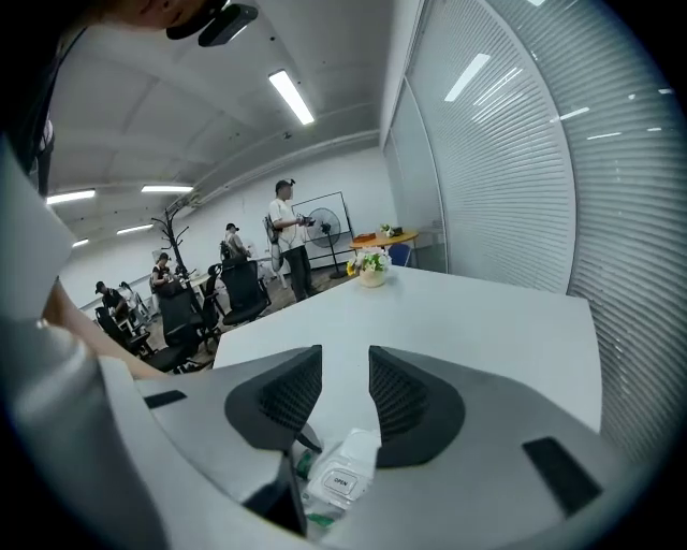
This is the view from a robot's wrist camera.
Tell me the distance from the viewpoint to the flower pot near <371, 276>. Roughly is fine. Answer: 0.7 m.
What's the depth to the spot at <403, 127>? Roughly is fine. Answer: 1.5 m.
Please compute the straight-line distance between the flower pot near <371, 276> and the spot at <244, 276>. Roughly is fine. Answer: 2.0 m.
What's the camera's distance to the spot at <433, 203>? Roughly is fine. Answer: 1.5 m.
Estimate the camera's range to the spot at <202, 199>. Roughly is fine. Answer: 3.8 m.
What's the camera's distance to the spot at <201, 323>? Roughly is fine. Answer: 1.5 m.
